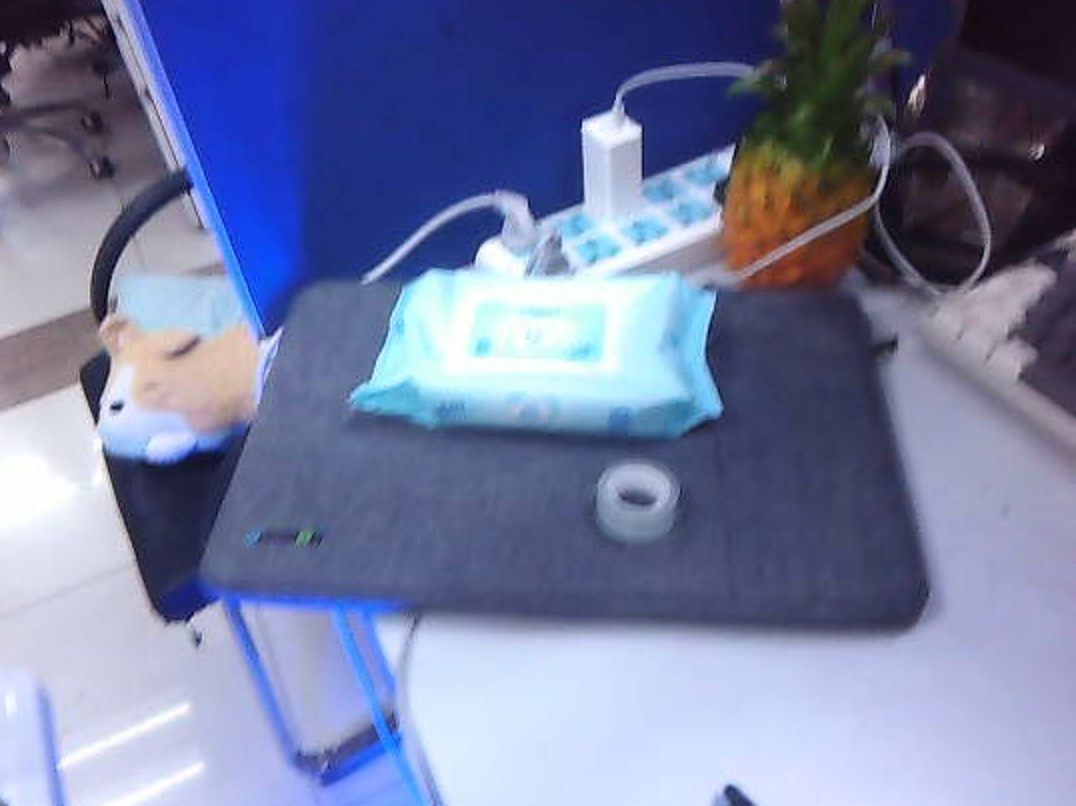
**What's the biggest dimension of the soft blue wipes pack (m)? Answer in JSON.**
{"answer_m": 0.215}

